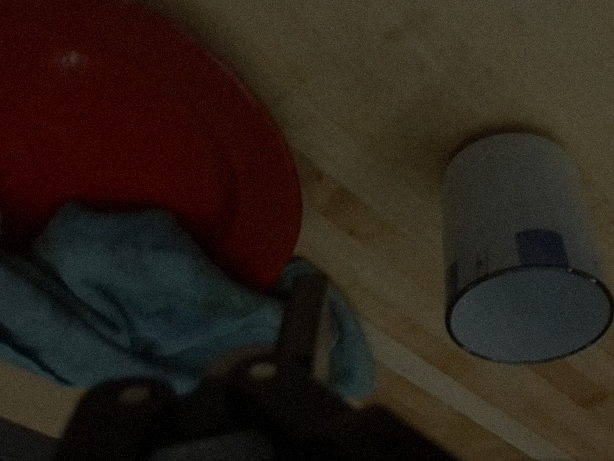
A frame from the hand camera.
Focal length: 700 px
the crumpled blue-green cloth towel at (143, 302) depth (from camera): 41.1cm
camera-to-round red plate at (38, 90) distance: 35.3cm
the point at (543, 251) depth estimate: 27.8cm
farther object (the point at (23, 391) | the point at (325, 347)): the point at (23, 391)
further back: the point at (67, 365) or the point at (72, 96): the point at (67, 365)
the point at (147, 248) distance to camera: 39.0cm
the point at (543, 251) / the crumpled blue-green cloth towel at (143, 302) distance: 23.2cm
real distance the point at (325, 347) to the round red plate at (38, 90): 26.4cm
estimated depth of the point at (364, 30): 31.7cm
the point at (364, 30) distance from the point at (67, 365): 28.4cm
